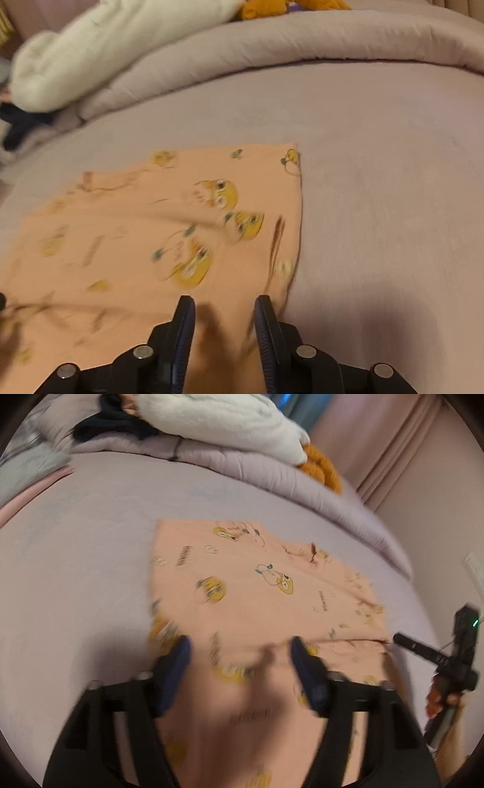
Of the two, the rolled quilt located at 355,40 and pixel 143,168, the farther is the rolled quilt located at 355,40.
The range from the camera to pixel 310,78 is 32.9 cm.
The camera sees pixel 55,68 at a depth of 37.5 cm.
